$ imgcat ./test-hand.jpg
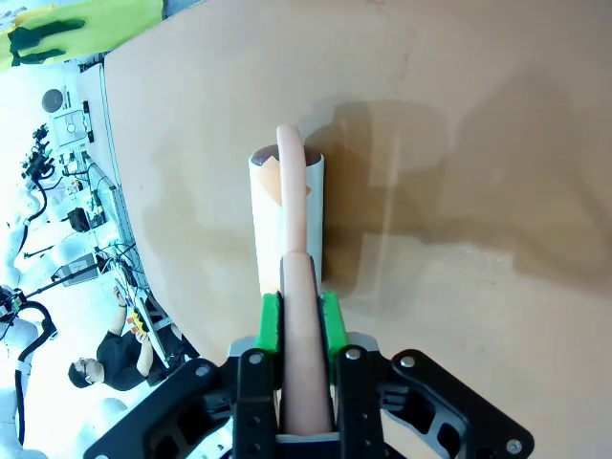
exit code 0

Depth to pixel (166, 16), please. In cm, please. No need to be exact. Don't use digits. two hundred five centimetres
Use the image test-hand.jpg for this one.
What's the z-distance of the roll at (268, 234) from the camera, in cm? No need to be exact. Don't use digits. twenty-one centimetres
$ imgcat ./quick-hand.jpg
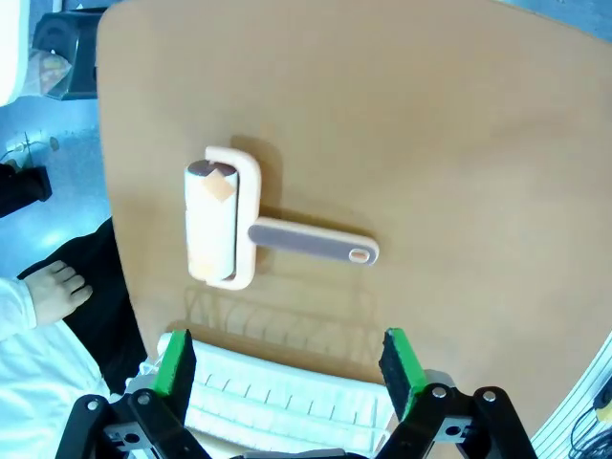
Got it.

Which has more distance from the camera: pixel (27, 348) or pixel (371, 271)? pixel (27, 348)
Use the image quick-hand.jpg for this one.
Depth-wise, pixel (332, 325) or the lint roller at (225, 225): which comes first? the lint roller at (225, 225)
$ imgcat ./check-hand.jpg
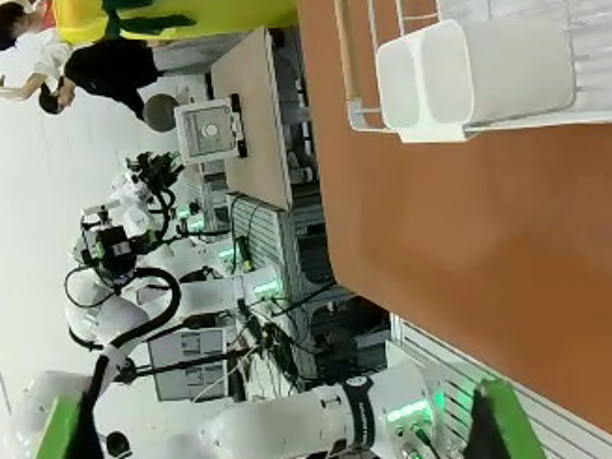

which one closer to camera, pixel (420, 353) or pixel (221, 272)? pixel (420, 353)
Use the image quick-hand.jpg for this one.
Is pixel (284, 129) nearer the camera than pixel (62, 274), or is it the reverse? pixel (284, 129)
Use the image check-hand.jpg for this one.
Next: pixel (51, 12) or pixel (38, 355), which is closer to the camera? pixel (51, 12)
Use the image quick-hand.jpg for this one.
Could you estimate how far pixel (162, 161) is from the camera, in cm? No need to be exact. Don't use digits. thirty-two centimetres
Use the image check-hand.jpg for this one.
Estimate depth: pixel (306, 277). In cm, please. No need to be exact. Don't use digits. two hundred twenty-five centimetres
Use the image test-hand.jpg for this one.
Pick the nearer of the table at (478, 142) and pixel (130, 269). the table at (478, 142)
